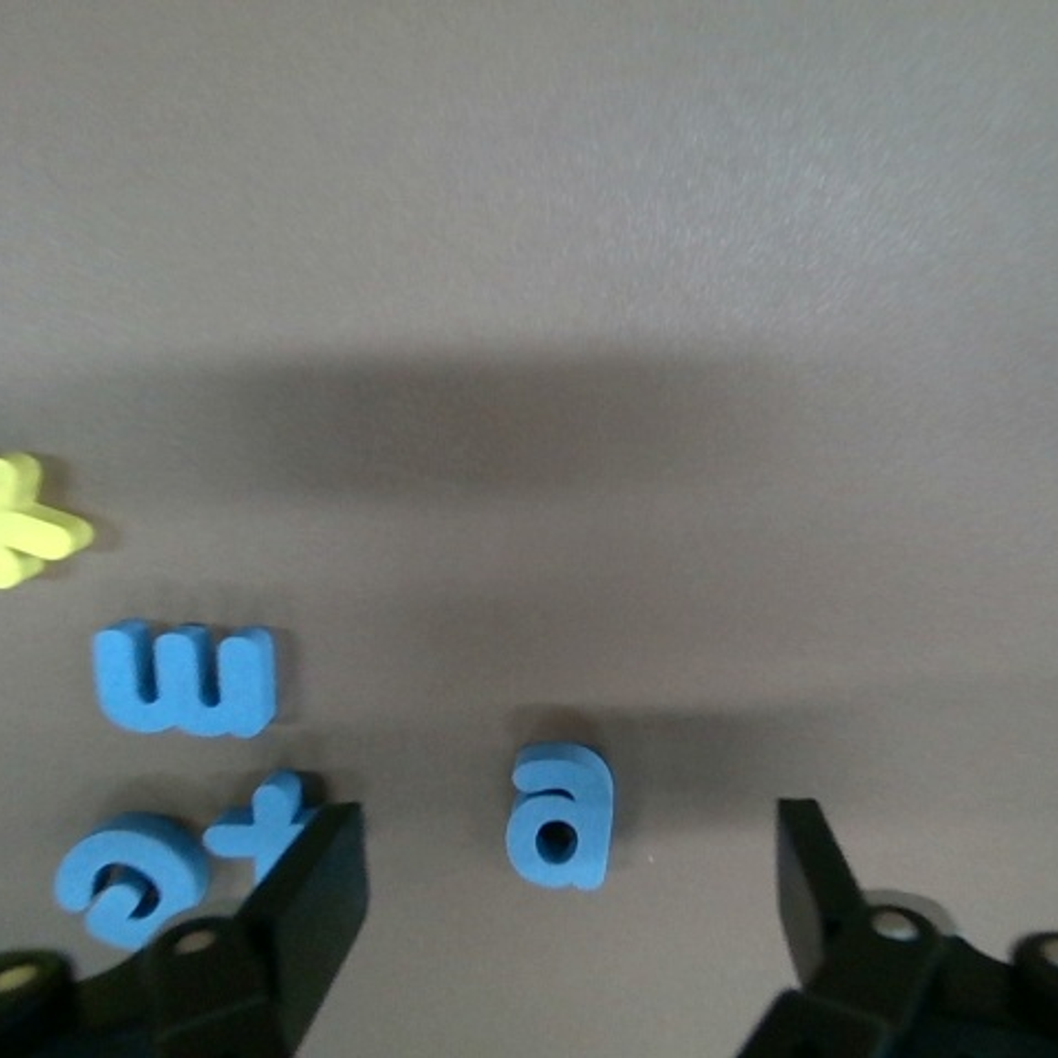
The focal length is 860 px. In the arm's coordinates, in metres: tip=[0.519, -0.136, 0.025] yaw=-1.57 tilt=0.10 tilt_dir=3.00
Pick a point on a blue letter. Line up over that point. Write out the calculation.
Blue letter: at (560, 825)
Going straight down, the gripper lands at: (578, 776)
Error right in the image ≈ -0.005 m
Error up in the image ≈ -0.016 m
Image right, in the arm's axes = (cos(yaw), sin(yaw)) = (cos(-1.57), sin(-1.57)) = (0.001, -1.000)
Image up, in the arm's axes = (-sin(yaw), cos(yaw)) = (1.000, 0.001)
Move = error right × image right + error up × image up = -0.005 × (0.001, -1.000) + (-0.016) × (1.000, 0.001) = (-0.016, 0.005) m
Target = tip + move = (0.519, -0.136) + (-0.016, 0.005) = (0.503, -0.131) m
Length of the move = √((-0.016)² + 0.005²) = 0.017 m
Lined up already (within 0.02 m)? 0.017 < 0.02, so yes
